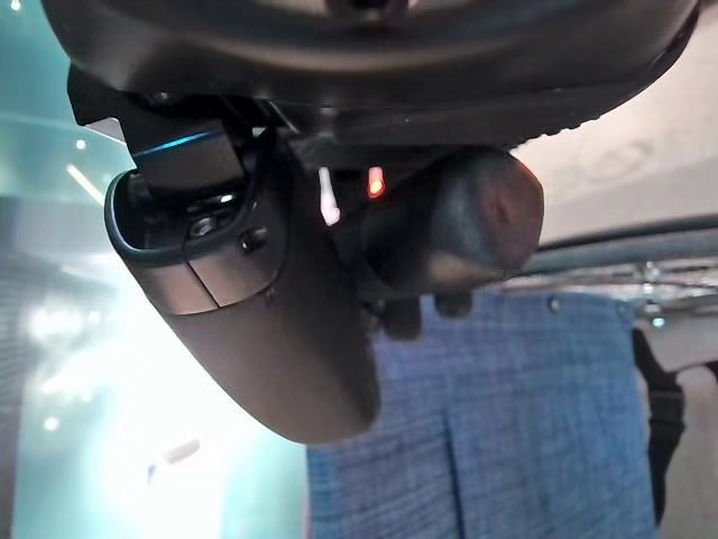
What is the distance between the camera and the point at (439, 258) (metres)? Round it.
Answer:
0.07 metres
which is deeper the point at (331, 257) or the point at (453, 64)
Answer:
The point at (331, 257)
What's the distance to the point at (481, 283) from the camera position (metres)? Round it.
Answer:
0.07 metres
If I drew a straight line from the point at (453, 64) to the point at (439, 258), how long would it be (metres)? Round it.
Answer:
0.04 metres
